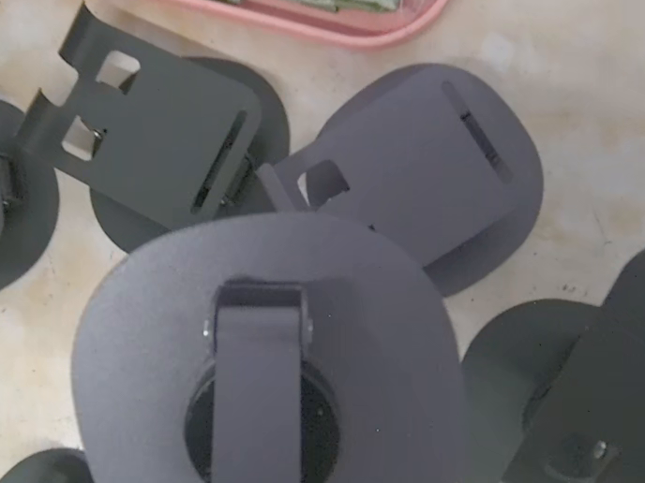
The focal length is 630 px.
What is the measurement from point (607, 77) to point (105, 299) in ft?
0.672

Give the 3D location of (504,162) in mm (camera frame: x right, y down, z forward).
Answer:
(62, -25, 233)

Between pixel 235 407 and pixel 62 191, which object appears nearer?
pixel 235 407

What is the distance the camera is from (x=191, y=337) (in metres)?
0.132

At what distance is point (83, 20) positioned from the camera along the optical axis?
0.244 meters

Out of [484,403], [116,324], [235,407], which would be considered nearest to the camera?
[235,407]

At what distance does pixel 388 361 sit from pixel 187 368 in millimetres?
43

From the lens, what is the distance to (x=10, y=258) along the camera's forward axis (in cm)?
25.1

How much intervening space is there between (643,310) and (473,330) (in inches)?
3.68

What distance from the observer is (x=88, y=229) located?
0.829 ft

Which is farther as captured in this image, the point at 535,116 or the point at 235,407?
the point at 535,116

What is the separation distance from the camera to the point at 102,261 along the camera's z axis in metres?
0.249

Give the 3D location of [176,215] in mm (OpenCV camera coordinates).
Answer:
(-56, -8, 233)

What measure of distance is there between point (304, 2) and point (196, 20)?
0.150 ft

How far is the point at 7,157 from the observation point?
0.248 metres

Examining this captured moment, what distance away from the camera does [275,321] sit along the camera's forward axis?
0.109m

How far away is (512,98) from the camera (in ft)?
0.835

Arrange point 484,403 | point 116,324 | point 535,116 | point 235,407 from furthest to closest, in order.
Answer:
point 535,116
point 484,403
point 116,324
point 235,407

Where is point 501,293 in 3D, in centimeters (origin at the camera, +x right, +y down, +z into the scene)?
(6.4, 1.9, 24.0)

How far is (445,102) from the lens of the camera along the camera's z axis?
0.774 feet

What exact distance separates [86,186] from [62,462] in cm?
10.5

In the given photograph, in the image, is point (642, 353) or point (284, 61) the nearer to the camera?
point (642, 353)

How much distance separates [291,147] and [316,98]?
0.021 meters
